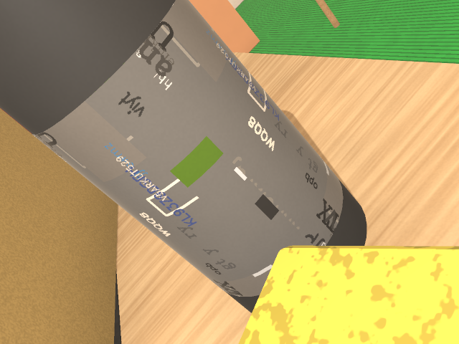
Q: Please tell me the depth of the spot at (86, 97) as seen from the camera.
A) 10.5cm B) 5.1cm
A: A) 10.5cm
Q: the depth at the spot at (336, 180)?
A) 26.4cm B) 15.0cm
A: B) 15.0cm
Q: Answer this for the image: the spot at (292, 261) closer to the camera than the spot at (333, 51)?
A) Yes B) No
A: A) Yes
Q: Depth ordering question: the spot at (257, 277) in front of the spot at (233, 5) relative to the camera?
A) Yes B) No
A: A) Yes
Q: How far is the spot at (439, 328) from me, looking through this camera?
A) 15.8cm B) 7.9cm C) 4.0cm
A: B) 7.9cm
Q: Please determine how far apart the spot at (439, 328) and the spot at (292, 261) are.
A) 4.0cm B) 6.9cm C) 1.3cm D) 2.3cm
A: A) 4.0cm
Q: Estimate, in the real 3D scene, the distance from the spot at (257, 277) to the spot at (333, 51).
A) 303.8cm B) 115.8cm C) 187.6cm D) 492.1cm
A: C) 187.6cm
